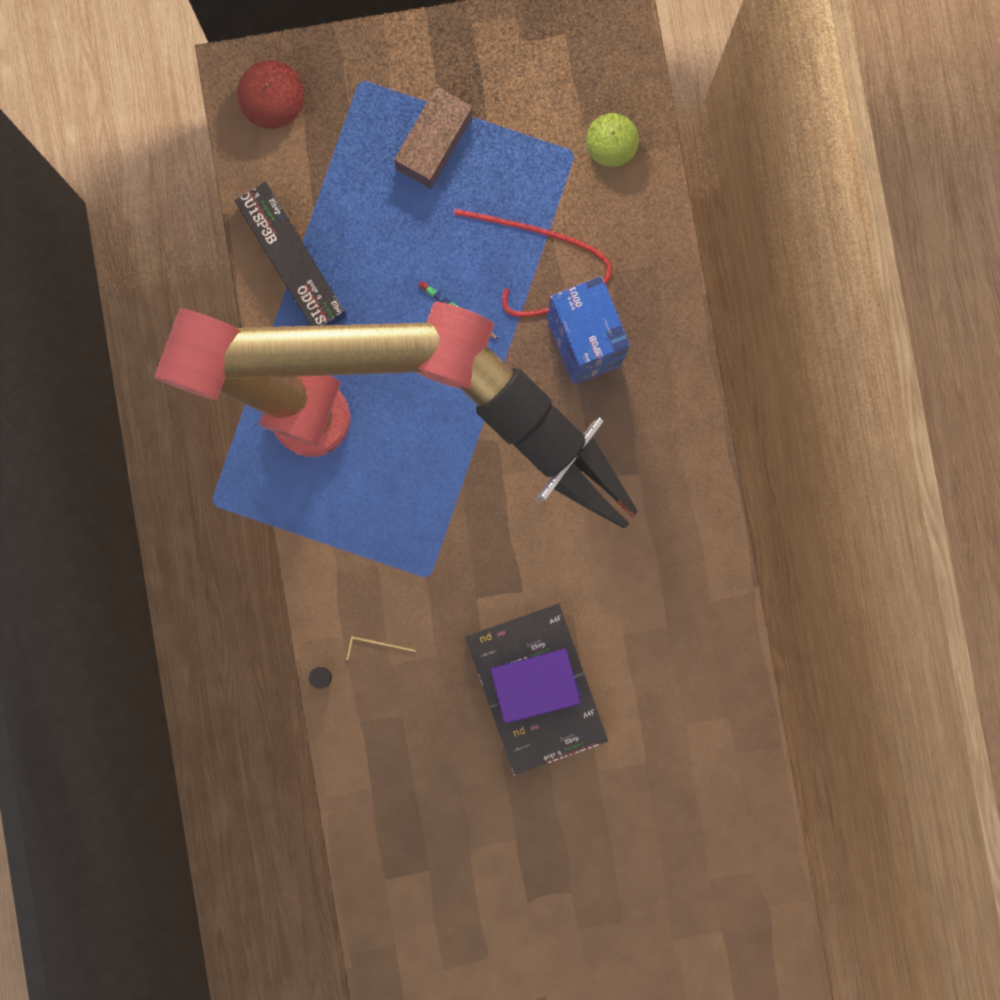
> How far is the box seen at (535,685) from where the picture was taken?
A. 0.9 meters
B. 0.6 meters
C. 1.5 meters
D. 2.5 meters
D. 2.5 meters
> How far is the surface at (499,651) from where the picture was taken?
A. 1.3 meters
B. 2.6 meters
B. 2.6 meters
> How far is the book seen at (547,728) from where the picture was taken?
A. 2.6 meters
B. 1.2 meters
A. 2.6 meters
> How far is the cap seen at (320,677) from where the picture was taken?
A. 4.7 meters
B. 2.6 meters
B. 2.6 meters
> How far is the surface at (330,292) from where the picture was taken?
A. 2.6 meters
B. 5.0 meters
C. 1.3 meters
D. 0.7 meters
A. 2.6 meters
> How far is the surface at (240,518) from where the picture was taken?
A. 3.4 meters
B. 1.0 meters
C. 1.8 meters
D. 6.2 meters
A. 3.4 meters
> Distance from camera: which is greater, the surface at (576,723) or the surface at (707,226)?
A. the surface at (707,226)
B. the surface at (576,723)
A. the surface at (707,226)
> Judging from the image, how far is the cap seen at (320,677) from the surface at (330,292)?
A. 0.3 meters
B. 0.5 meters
B. 0.5 meters
